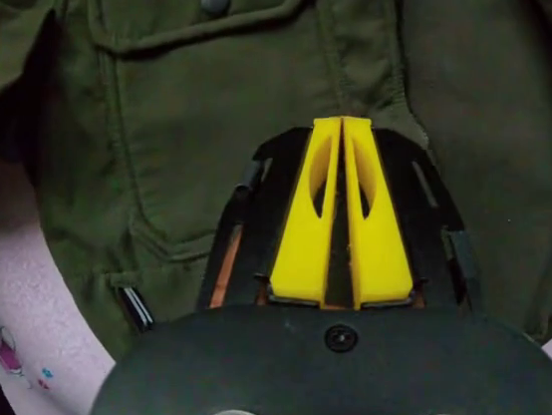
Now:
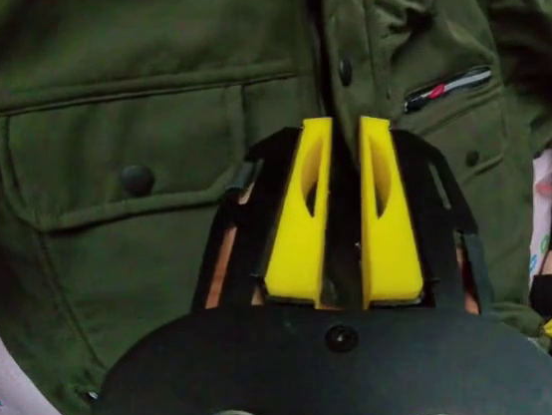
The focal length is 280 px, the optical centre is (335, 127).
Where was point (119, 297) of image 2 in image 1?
[187, 140]
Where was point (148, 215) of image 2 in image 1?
[226, 34]
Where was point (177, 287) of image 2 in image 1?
[257, 118]
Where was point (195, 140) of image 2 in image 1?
out of view
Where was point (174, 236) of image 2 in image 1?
[253, 55]
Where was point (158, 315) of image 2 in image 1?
[234, 161]
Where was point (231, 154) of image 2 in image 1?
out of view
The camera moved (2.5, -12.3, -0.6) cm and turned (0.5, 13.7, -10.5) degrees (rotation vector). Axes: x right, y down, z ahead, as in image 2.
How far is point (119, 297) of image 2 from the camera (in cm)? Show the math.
Match in image 1: (187, 140)
Lens distortion: too large to triangulate
Depth ≈ 13.1 cm
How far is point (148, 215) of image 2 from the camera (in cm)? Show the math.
Match in image 1: (226, 34)
Lens distortion: too large to triangulate
Depth ≈ 14.4 cm
